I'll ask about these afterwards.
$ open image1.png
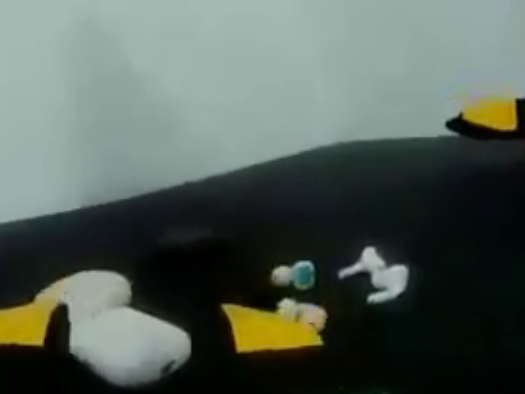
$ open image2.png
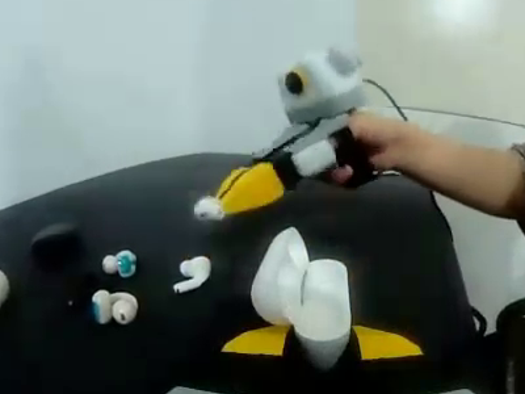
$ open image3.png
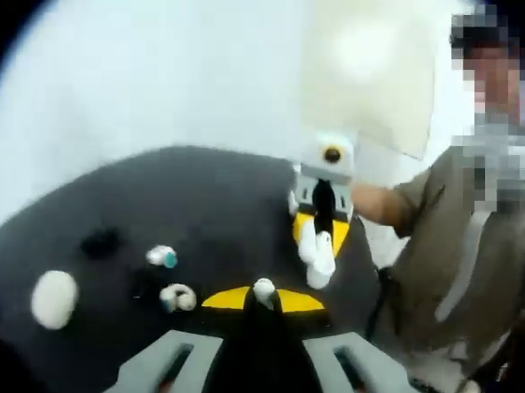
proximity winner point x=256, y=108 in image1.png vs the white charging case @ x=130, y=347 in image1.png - the white charging case @ x=130, y=347 in image1.png
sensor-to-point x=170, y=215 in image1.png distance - 49.4cm
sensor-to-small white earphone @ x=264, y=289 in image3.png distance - 11.3cm
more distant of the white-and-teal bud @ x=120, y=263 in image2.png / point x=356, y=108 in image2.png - point x=356, y=108 in image2.png
